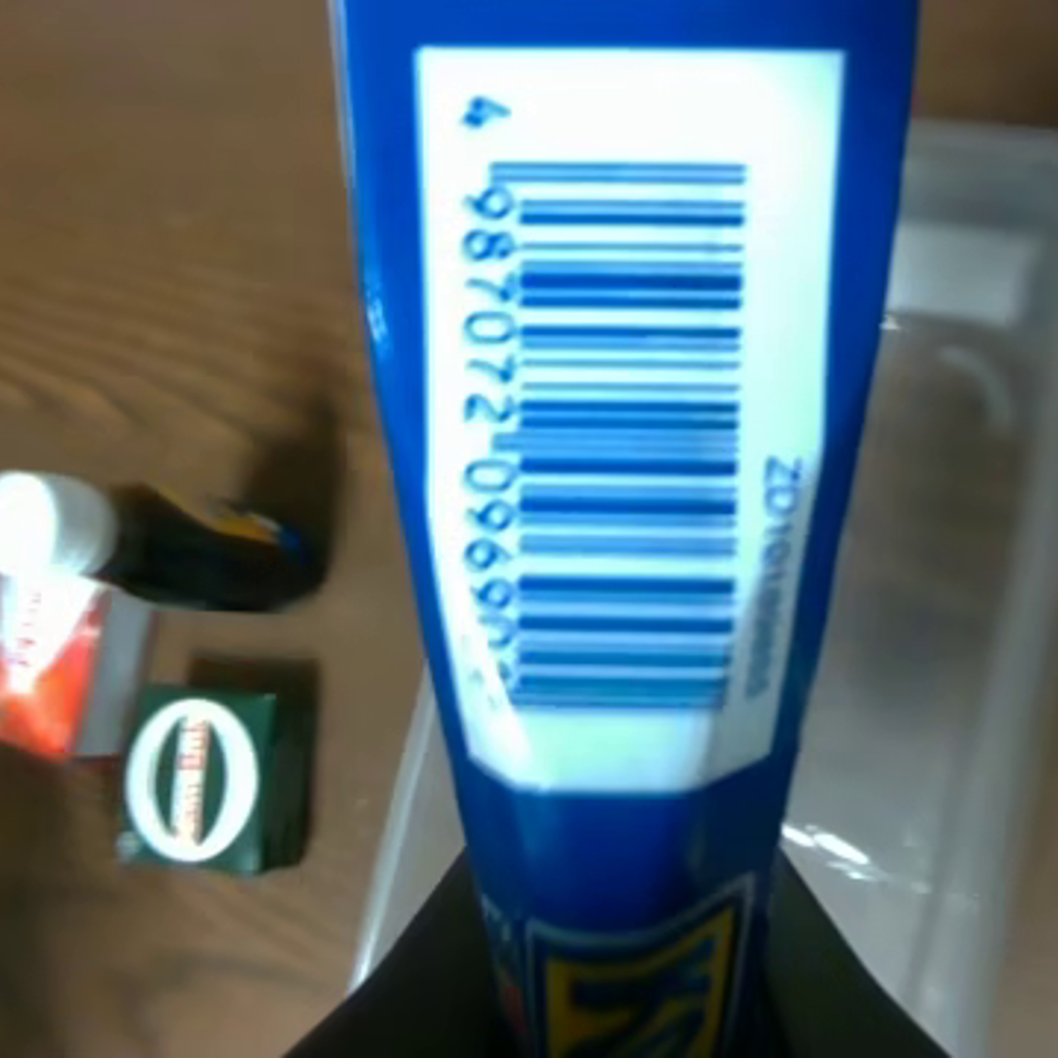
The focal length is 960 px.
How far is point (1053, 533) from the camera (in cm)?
27.8
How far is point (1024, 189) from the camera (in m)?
0.293
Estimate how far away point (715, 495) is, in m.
0.053
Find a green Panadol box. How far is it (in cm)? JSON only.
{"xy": [213, 794], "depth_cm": 33.0}
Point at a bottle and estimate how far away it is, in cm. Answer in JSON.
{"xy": [201, 556], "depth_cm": 30.3}
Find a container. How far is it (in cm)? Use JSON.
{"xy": [1024, 201], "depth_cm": 29.2}
